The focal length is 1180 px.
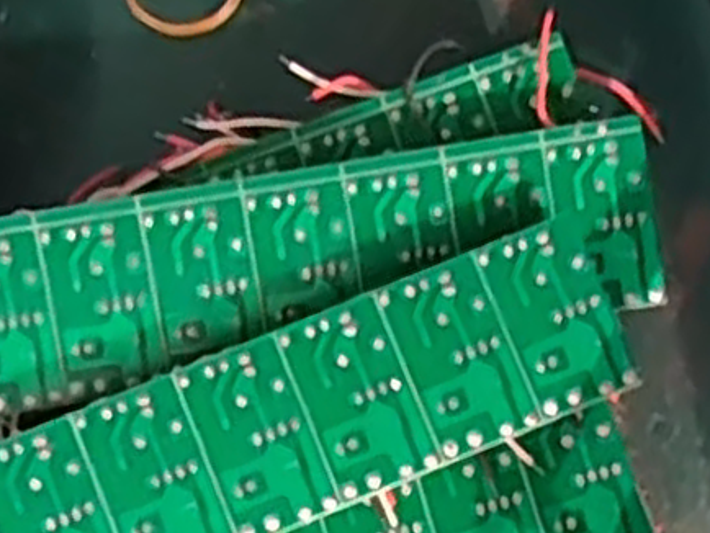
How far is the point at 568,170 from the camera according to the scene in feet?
0.79

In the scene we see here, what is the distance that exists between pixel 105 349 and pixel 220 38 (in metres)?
0.10

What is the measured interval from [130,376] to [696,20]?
0.16 meters

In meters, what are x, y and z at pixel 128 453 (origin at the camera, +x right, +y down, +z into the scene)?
(-0.042, 0.035, 0.221)

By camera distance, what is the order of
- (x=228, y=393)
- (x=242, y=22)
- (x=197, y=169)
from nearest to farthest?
1. (x=228, y=393)
2. (x=197, y=169)
3. (x=242, y=22)

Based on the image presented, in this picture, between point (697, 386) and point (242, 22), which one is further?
point (242, 22)

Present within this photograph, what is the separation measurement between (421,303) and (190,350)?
48 millimetres

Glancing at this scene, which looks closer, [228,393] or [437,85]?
[228,393]

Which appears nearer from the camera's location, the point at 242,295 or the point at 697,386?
the point at 242,295

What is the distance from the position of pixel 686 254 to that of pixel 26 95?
16.7 cm

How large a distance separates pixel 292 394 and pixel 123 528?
0.04 meters

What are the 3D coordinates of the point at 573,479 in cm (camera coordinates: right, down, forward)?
(4.3, 4.2, 23.2)

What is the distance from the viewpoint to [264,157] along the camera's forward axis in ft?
0.84

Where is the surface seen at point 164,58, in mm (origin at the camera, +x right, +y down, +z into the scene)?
(-48, -53, 304)

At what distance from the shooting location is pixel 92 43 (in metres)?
0.31

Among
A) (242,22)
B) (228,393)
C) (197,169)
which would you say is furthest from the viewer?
(242,22)

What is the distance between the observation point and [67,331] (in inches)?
9.31

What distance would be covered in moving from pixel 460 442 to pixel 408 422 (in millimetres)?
11

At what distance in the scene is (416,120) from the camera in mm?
257

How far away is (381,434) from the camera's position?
0.730 ft

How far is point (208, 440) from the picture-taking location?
22.2 cm

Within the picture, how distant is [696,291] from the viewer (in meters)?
0.27

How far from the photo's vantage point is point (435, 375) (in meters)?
0.22
